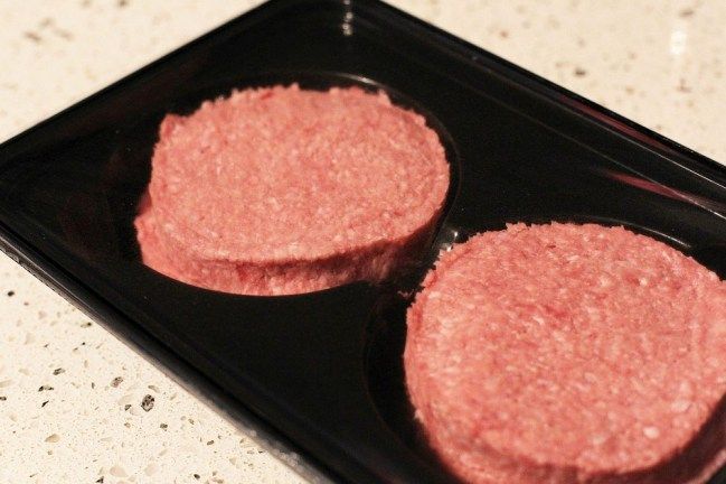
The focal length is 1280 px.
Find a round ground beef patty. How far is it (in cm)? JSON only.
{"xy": [290, 191], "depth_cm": 42.3}
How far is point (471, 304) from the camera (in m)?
0.386
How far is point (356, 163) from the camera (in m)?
0.433
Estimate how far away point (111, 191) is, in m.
0.433
